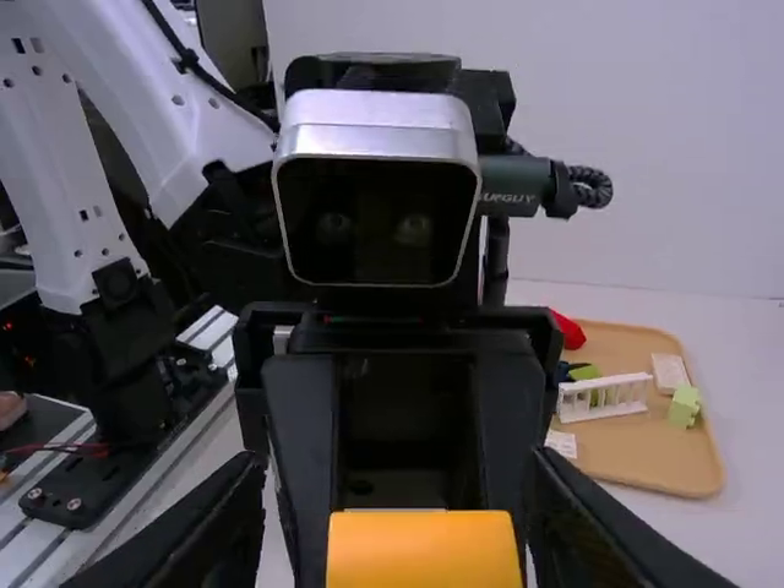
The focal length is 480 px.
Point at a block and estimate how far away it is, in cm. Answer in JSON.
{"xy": [425, 553], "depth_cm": 7.8}
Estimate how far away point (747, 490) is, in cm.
41.8
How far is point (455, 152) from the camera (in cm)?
9.5
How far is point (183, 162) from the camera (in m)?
0.23
